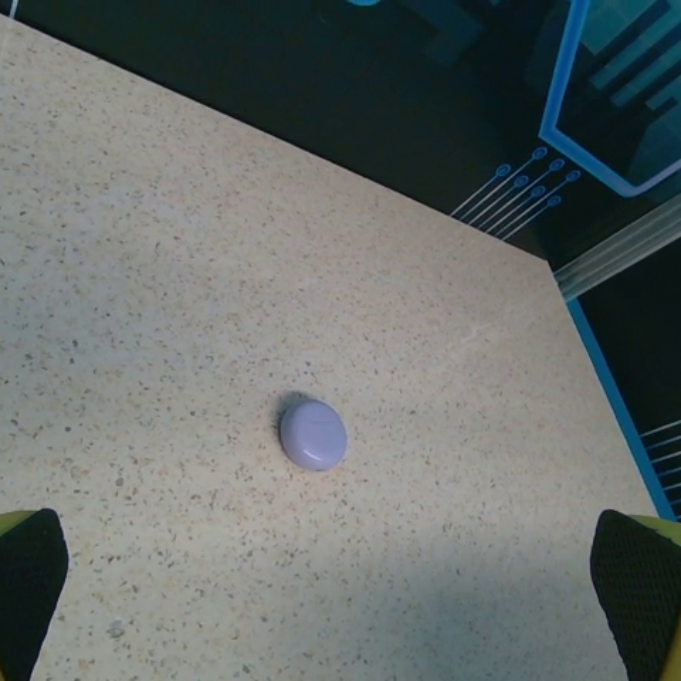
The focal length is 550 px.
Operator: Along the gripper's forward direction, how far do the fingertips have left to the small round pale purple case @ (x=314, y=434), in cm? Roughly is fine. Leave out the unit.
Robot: 23
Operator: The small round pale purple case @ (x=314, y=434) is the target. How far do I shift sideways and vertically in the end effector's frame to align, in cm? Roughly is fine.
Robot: left by 1 / down by 15
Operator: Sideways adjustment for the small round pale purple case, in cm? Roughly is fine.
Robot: left by 1
